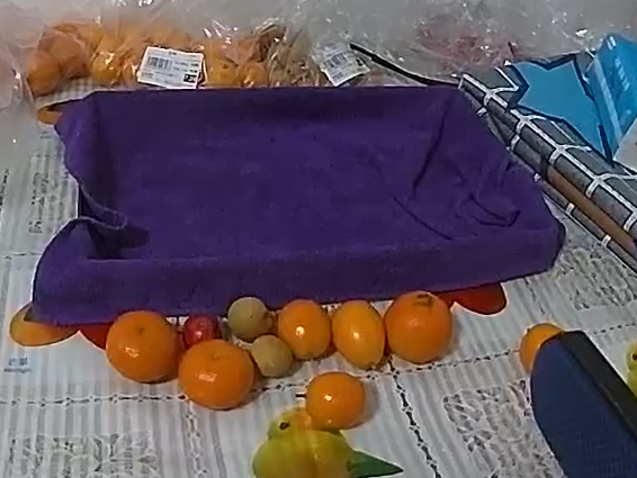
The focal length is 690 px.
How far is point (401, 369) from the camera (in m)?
0.393
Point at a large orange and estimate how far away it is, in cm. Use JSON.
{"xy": [214, 370], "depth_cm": 35.5}
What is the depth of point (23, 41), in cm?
59.2
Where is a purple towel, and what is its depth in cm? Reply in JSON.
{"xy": [214, 198], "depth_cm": 51.2}
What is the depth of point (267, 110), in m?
0.589
